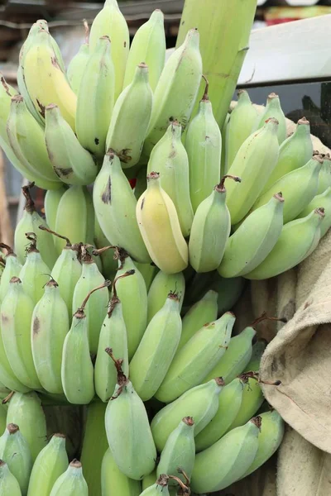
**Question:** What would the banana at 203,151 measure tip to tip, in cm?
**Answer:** 13.0 cm.

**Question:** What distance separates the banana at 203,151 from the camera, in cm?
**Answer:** 97.4 cm.

